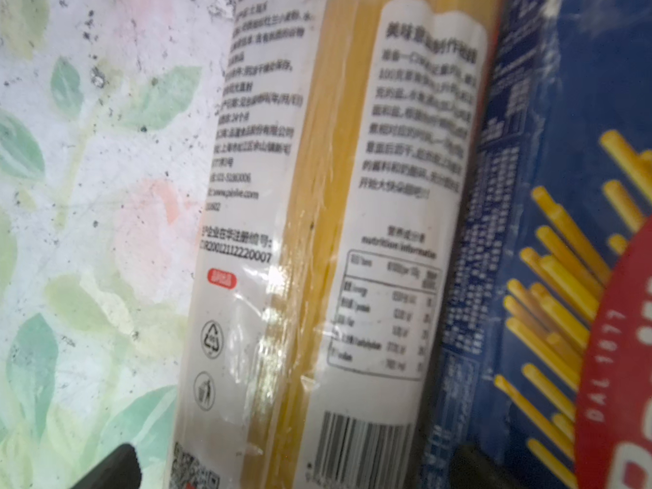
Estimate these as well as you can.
(1) Report the depth value at the point at (260,205).
Options: 3.7 inches | 6.5 inches | 11.4 inches | 19.8 inches
Solution: 3.7 inches
(2) i need the depth for the point at (81,61)
Options: 5.0 inches | 19.5 inches | 9.9 inches | 38.4 inches
Solution: 5.0 inches
(3) how much further is the point at (162,471) than the point at (292,379) from the cam
Options: 1.2 inches | 2.4 inches
Solution: 1.2 inches
(4) What's the range from the camera to the point at (263,88)?
Options: 2.4 inches | 3.9 inches
Solution: 3.9 inches
(5) Looking at this photo, would you say the point at (34,220) is nearer to the camera than the point at (554,345)?
Options: No | Yes
Solution: No
(6) Please estimate how far the point at (292,379) lies from the point at (162,471).
Options: 5.1 inches | 3.2 inches
Solution: 3.2 inches
(7) What is the true 3D distance from the point at (260,205) to the point at (81,61)?
Options: 6.3 inches | 4.0 inches
Solution: 4.0 inches
